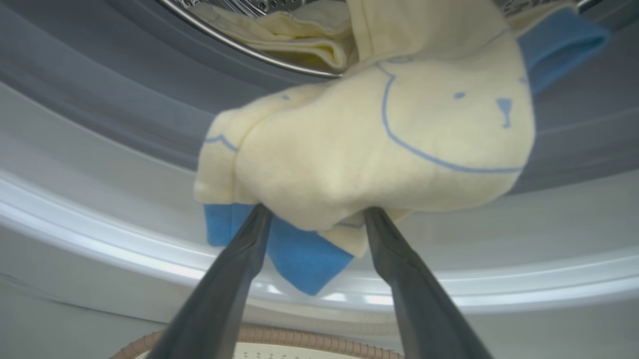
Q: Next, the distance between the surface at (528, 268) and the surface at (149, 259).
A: 194mm
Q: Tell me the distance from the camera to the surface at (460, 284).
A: 130mm
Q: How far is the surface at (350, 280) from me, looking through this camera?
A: 139mm
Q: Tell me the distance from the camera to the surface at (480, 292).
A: 127mm
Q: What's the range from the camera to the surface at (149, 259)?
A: 124mm
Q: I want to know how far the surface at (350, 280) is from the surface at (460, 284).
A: 59mm
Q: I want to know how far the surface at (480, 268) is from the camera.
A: 128mm
